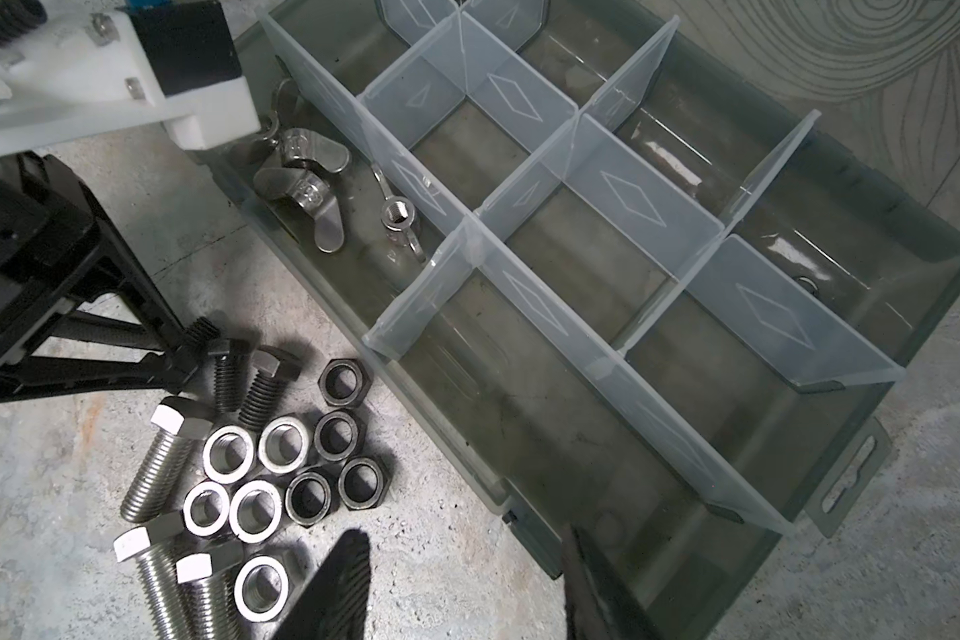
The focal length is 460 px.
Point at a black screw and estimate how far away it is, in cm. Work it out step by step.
Location: (275, 363)
Endpoints: (240, 423), (284, 351)
Apparent size = sqrt((284 - 240)^2 + (423 - 351)^2) = 84 px
Real size: about 3.7 cm
Distance = focal length * real size / apparent size = 460 * 3.7 / 84 = 20.3 cm
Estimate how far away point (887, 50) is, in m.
0.25
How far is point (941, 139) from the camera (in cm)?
23.7
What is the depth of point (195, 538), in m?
0.20
